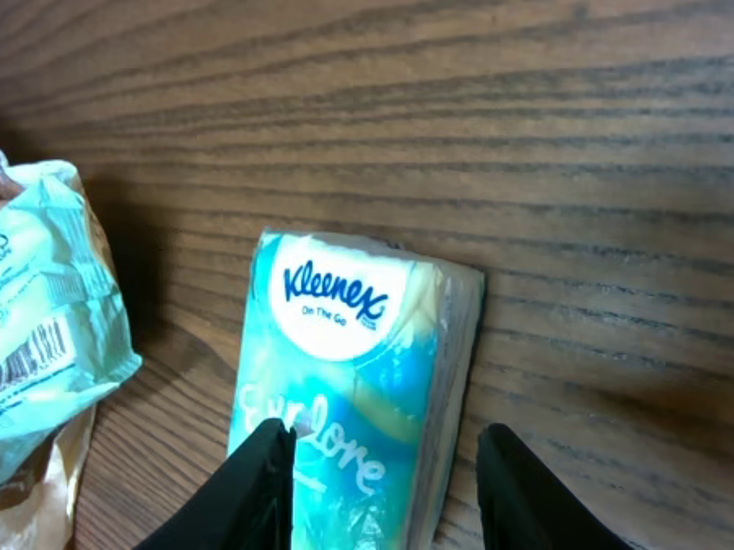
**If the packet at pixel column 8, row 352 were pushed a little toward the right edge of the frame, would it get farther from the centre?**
No

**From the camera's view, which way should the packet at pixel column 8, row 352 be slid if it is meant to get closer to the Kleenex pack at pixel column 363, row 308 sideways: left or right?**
Right

